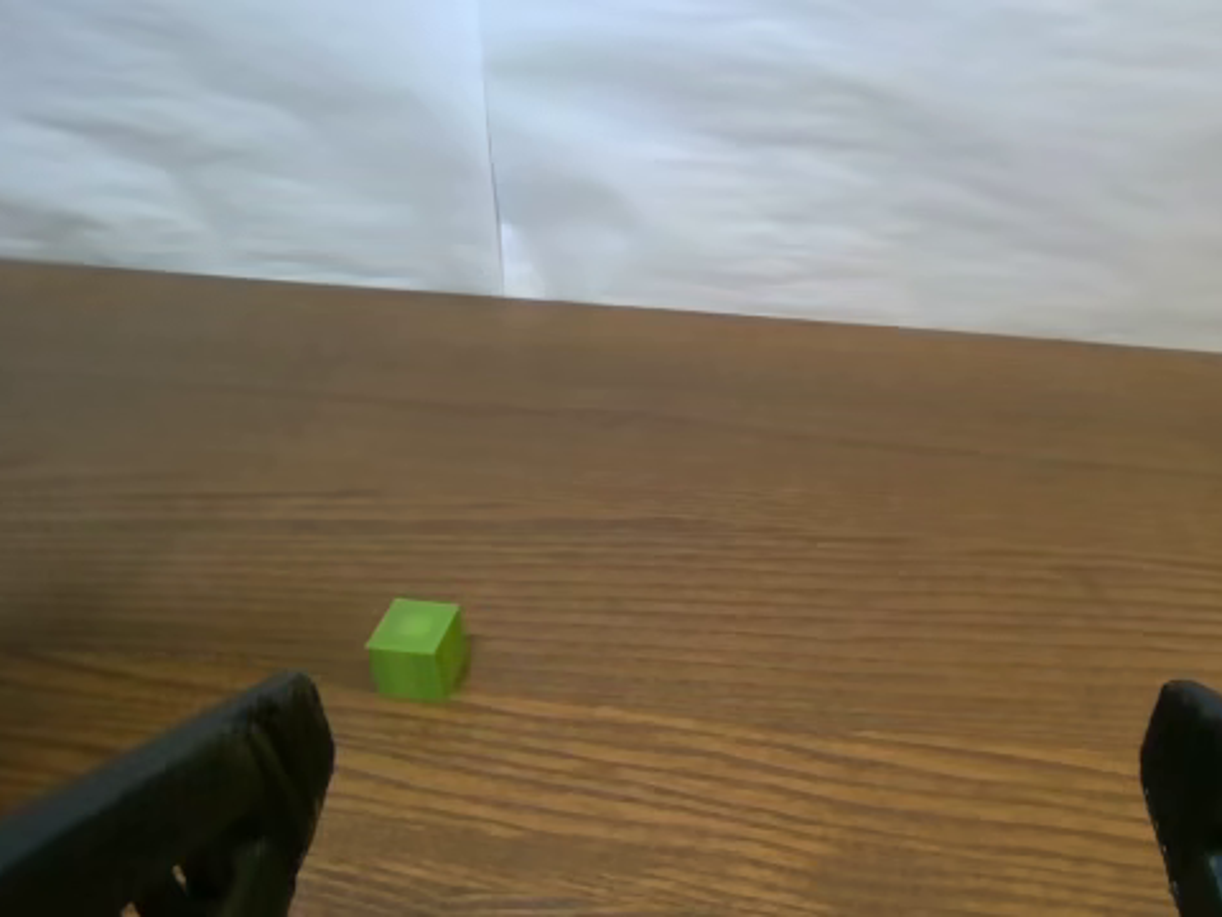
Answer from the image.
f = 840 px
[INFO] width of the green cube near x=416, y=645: 3.5 cm
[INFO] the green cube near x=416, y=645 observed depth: 30.2 cm
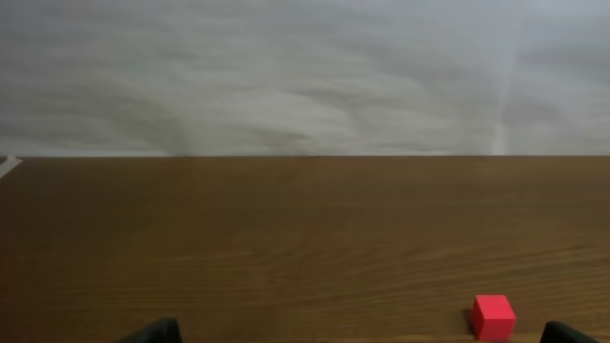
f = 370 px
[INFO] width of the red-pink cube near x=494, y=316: 3.4 cm
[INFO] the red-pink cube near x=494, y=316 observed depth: 30.1 cm
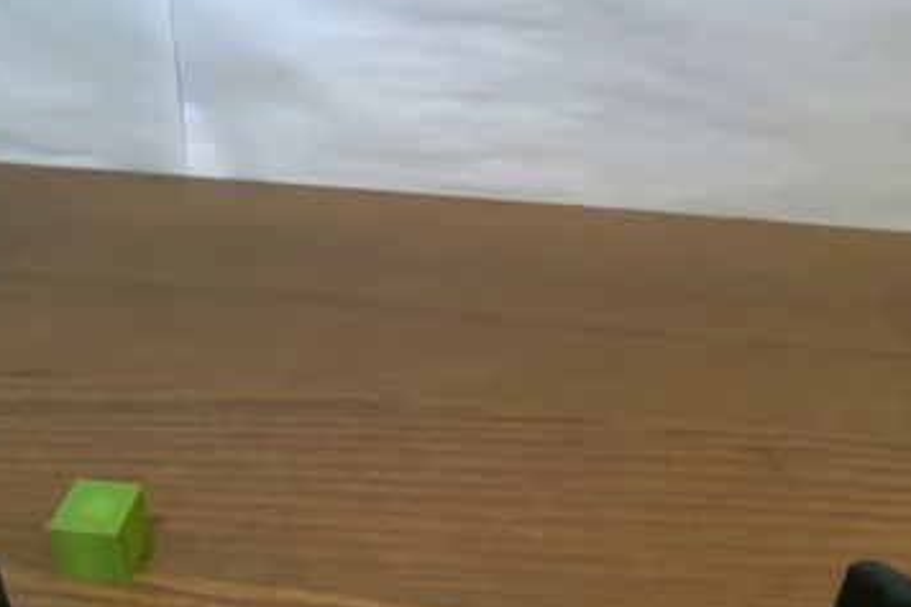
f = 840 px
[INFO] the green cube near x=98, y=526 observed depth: 30.2 cm
